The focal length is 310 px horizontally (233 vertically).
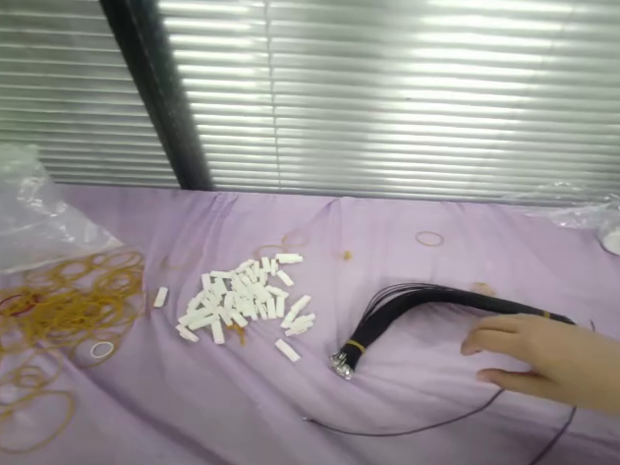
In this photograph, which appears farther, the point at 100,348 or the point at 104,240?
the point at 104,240

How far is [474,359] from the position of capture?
12.44 inches

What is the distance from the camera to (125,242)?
476mm

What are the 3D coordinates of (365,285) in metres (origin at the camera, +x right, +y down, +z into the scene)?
(0.075, 0.093, 0.407)

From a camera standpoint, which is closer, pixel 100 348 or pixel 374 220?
pixel 100 348

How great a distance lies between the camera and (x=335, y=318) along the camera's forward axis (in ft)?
1.193

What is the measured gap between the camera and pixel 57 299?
0.392 m

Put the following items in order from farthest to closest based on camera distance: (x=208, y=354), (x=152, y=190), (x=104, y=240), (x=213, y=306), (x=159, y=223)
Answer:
(x=152, y=190), (x=159, y=223), (x=104, y=240), (x=213, y=306), (x=208, y=354)

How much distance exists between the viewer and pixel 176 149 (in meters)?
0.520

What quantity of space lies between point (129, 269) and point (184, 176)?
0.246 metres

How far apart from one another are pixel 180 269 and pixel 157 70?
35.7cm

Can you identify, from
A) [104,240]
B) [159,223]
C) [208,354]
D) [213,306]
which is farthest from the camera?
[159,223]

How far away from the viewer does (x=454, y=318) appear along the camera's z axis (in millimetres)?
357

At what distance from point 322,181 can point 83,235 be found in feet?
1.274

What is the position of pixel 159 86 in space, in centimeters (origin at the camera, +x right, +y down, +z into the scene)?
(-20.8, -27.2, 44.1)

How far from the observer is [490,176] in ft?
1.755

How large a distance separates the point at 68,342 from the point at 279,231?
0.977 ft

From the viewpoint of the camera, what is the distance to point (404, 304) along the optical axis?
343 mm

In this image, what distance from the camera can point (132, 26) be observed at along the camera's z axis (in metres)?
0.379

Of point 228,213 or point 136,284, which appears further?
point 228,213

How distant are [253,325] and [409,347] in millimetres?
175

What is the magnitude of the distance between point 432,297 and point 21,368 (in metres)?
0.429

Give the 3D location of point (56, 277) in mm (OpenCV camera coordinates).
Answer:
(-322, 76, 423)
